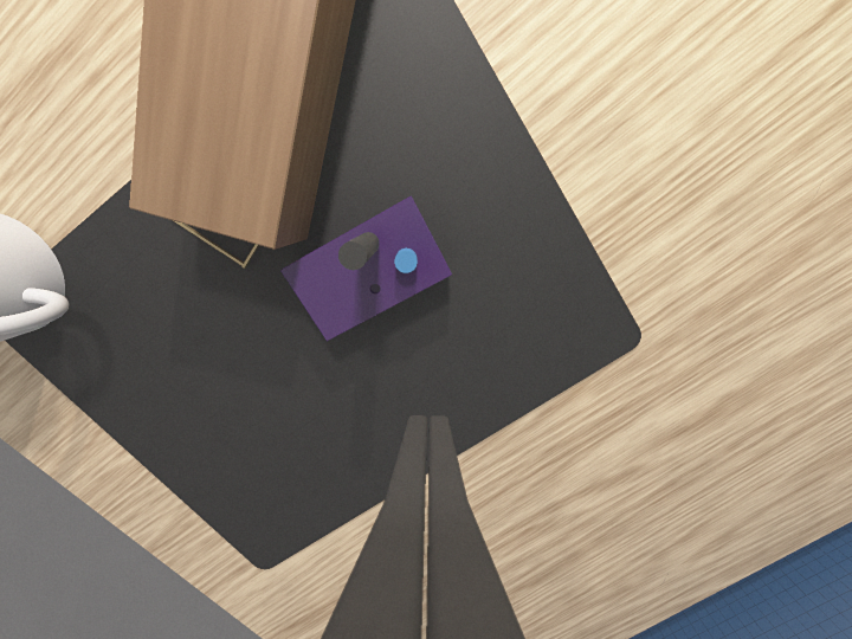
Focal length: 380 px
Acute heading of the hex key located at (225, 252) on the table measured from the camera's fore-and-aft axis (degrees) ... 50 deg
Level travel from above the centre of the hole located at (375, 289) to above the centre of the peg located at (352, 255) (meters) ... 0.030 m
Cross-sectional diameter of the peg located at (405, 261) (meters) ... 0.014 m
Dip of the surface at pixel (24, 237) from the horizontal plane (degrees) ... 90 deg
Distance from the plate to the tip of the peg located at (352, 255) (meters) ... 0.064 m
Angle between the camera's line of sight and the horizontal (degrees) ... 73 deg
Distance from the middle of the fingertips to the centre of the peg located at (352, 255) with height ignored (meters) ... 0.063 m
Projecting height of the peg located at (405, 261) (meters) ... 0.013 m
